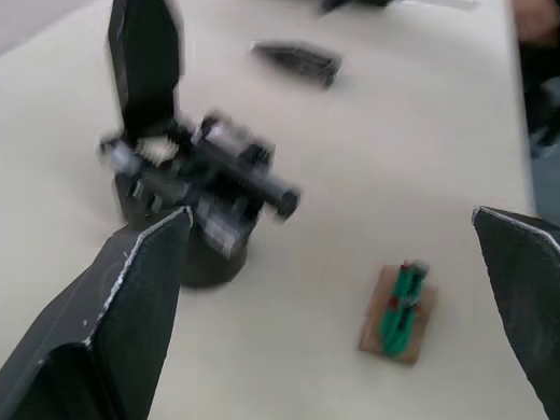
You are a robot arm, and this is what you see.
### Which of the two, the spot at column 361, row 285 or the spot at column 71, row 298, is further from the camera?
The spot at column 361, row 285

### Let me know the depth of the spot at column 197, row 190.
19.3 centimeters

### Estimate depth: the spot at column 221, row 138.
19.9 centimeters

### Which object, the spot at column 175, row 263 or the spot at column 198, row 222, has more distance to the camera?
The spot at column 198, row 222

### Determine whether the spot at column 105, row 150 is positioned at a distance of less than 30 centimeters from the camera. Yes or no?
Yes

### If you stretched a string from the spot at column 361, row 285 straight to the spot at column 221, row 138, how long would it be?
10.7 centimeters

